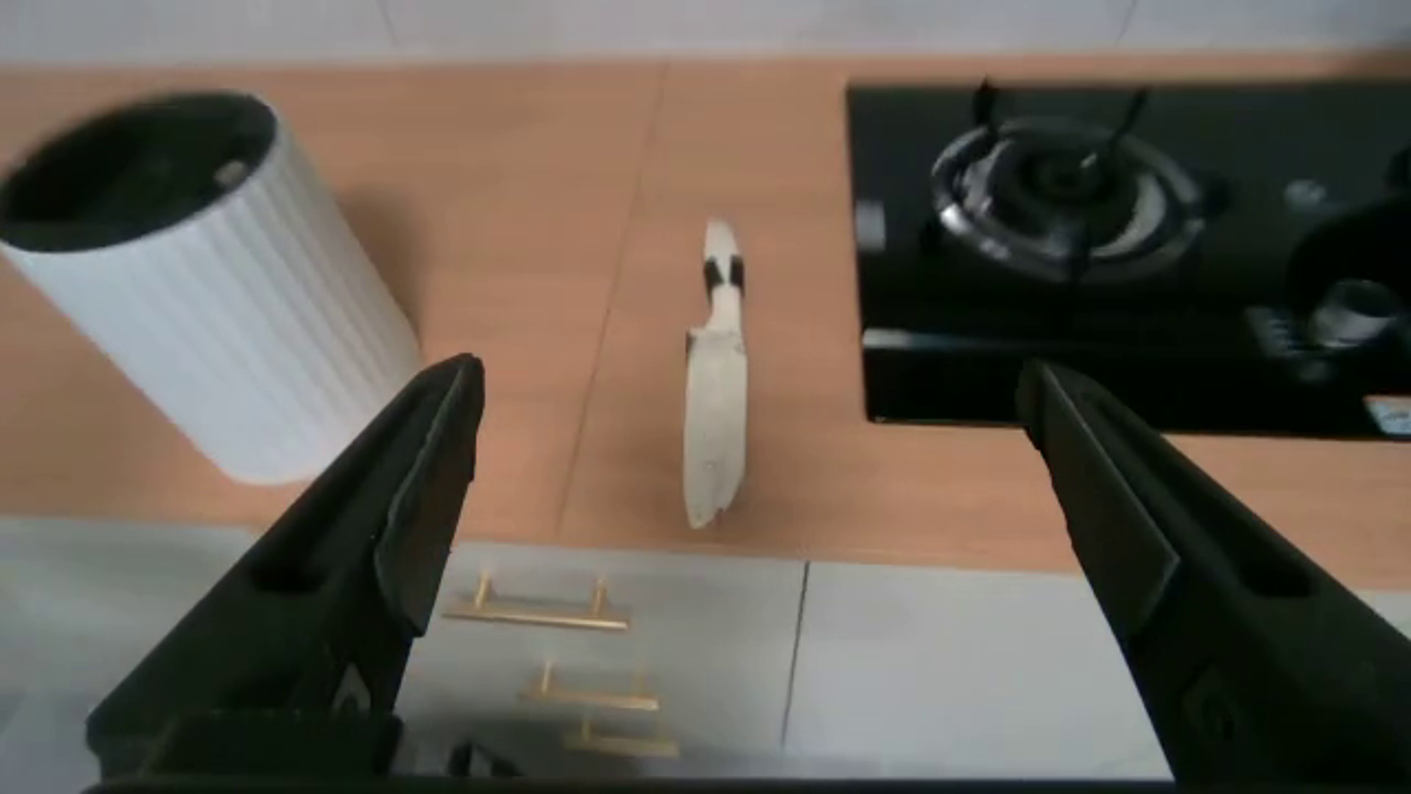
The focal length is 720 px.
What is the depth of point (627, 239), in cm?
59.8
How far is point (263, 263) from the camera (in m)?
0.370
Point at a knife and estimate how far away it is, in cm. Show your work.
Location: (717, 373)
Edges: (688, 373), (745, 375)
Size in pixels = sqrt((745 - 688)^2 + (375 - 373)^2) = 57 px
Real size ≈ 3.9 cm
Distance from the camera = focal length * real size / size in pixels = 720 * 3.9 / 57 = 49.3 cm
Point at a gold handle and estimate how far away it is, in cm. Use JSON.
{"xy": [596, 618], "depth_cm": 54.9}
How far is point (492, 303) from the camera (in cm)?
56.3
